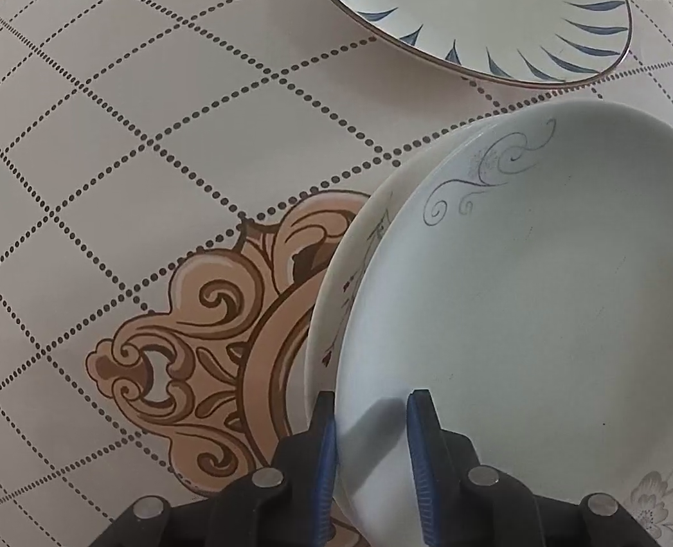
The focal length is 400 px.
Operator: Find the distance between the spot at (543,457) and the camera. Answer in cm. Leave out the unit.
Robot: 13.5
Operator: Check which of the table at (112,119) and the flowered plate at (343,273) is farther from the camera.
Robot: table
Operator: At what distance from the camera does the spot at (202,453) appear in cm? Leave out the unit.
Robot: 15.6
